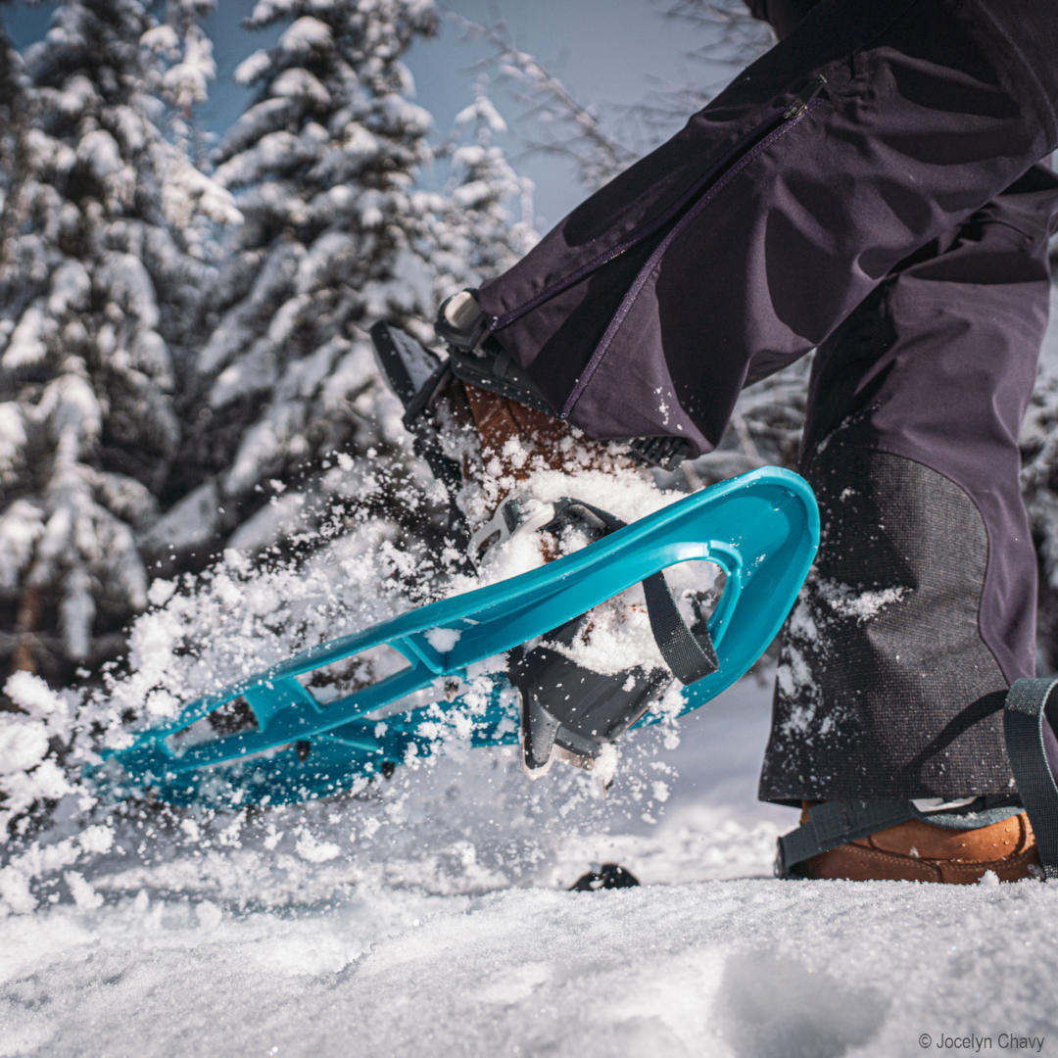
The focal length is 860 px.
Query: Figure out whether the point at 933,801 or the point at 276,724 is nearer the camera.
Result: The point at 933,801.
Query: Report the depth value at the brown leather boot located at 931,853. Give it in cm.
Result: About 63.7 centimetres.
Query: Can you tell how far the point at 944,829 is from the camera, in cm?
Result: About 63.2 centimetres.
Query: Tell me the distance between the point at 947,812 and the brown leather boot located at 931,853. Give it in cm.
Result: About 3.8 centimetres.
Query: what is distance between the point at 933,801 and the point at 944,829
Give it in cm.
Result: About 2.5 centimetres.
Query: Is the separation between the point at 947,812 and the camera under 90 centimetres? Return a boolean.
Result: True
